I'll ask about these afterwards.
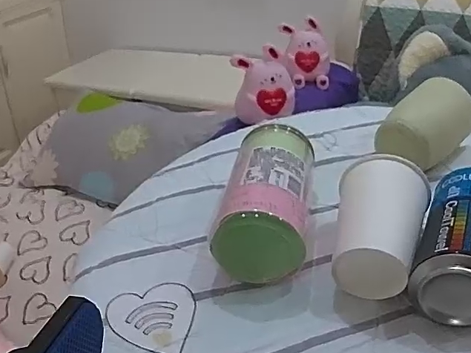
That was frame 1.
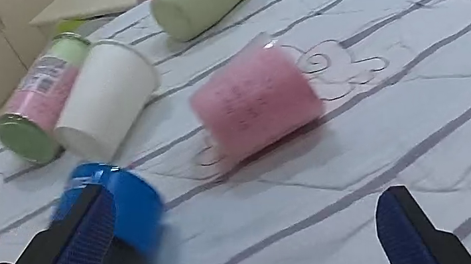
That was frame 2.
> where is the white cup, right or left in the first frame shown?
right
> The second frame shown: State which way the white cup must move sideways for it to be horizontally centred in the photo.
right
